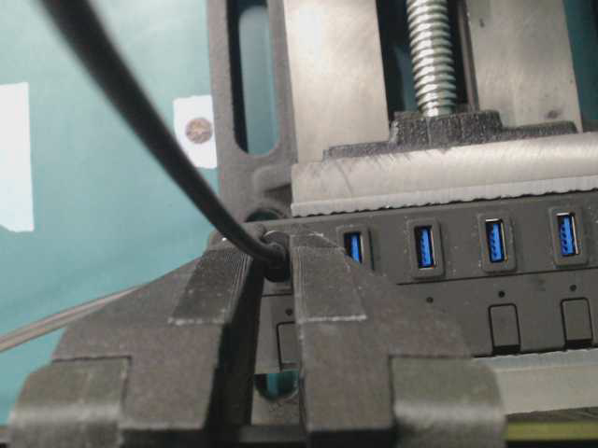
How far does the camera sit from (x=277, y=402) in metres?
0.224

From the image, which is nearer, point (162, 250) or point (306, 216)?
point (306, 216)

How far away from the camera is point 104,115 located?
0.250 m

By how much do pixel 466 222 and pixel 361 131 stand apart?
2.12 inches

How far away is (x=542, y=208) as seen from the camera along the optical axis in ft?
0.590

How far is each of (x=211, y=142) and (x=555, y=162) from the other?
13.0cm

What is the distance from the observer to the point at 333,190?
7.33 inches

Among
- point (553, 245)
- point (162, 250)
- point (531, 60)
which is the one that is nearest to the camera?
point (553, 245)

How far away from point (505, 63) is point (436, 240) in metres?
0.076

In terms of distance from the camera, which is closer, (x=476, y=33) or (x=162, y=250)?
(x=476, y=33)

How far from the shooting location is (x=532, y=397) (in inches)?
6.86

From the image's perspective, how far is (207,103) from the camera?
0.248m

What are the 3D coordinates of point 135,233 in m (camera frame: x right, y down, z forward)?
(-0.064, 0.001, 0.245)

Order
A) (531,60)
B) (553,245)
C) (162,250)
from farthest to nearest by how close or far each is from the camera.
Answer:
(162,250) → (531,60) → (553,245)

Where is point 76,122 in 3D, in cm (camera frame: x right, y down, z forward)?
(-9.1, -4.5, 25.1)

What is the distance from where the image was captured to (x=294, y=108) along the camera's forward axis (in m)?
0.215

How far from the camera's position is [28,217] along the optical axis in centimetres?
24.8

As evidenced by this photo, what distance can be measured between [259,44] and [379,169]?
0.096 m

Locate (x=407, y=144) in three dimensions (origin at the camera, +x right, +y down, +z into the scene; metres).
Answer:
(0.035, -0.027, 0.190)

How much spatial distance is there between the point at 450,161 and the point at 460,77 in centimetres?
5.6

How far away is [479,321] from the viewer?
0.583ft

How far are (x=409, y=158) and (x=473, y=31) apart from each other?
0.205 feet

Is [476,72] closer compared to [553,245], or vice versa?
[553,245]
